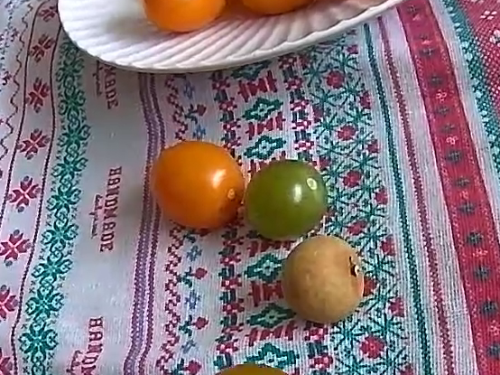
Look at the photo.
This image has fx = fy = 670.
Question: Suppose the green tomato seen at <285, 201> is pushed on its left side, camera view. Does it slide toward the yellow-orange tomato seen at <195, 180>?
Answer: no

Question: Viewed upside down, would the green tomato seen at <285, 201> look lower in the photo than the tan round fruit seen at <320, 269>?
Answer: yes

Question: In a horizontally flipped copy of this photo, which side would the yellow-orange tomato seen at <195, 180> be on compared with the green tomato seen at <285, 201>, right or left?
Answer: right

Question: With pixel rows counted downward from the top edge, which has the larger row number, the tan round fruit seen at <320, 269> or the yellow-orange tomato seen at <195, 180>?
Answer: the tan round fruit

